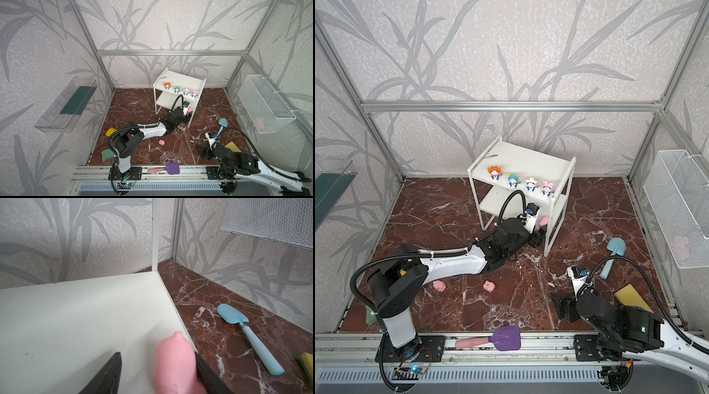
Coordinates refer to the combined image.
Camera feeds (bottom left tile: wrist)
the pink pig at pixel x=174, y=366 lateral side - right
